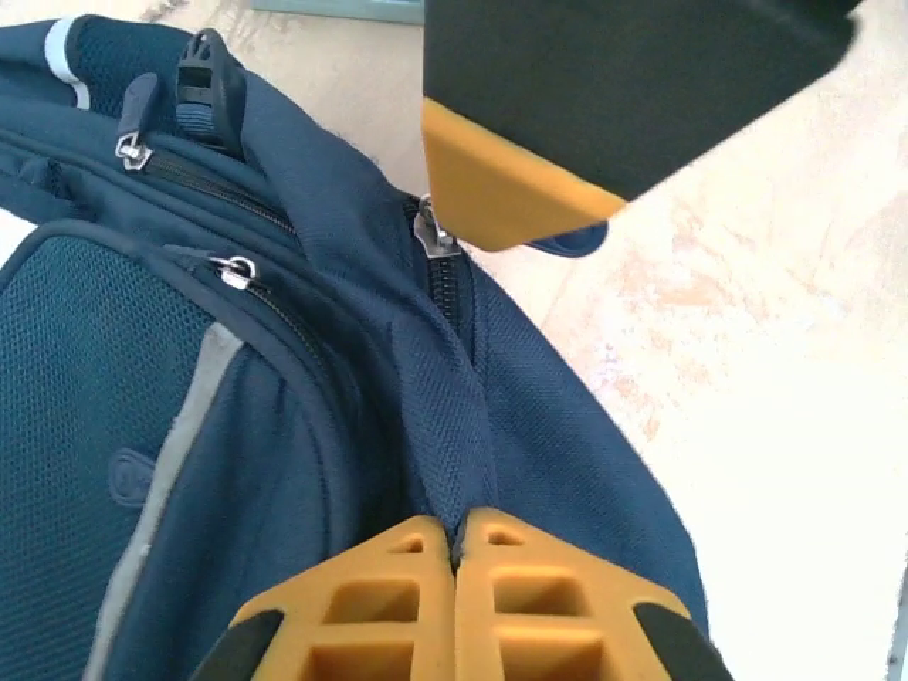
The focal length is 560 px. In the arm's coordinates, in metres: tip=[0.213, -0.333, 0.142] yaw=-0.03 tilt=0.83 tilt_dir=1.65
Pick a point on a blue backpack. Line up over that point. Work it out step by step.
Blue backpack: pixel (260, 368)
Going straight down, the gripper lands at: (502, 551)
Gap right in the image ≈ -0.050 m
Gap up in the image ≈ 0.040 m
Image right, in the arm's axes = (cos(yaw), sin(yaw)) = (cos(-0.03), sin(-0.03)) = (1.000, -0.030)
Image up, in the arm's axes = (-sin(yaw), cos(yaw)) = (0.030, 1.000)
Move = gap right × image right + gap up × image up = -0.050 × (1.000, -0.030) + 0.040 × (0.030, 1.000) = (-0.049, 0.042) m
Goal = tip + move = (0.213, -0.333) + (-0.049, 0.042) = (0.164, -0.291) m
Length of the move = √((-0.049)² + 0.042²) = 0.065 m
Lined up before moving (within 0.02 m)? 0.065 ≥ 0.02, so no
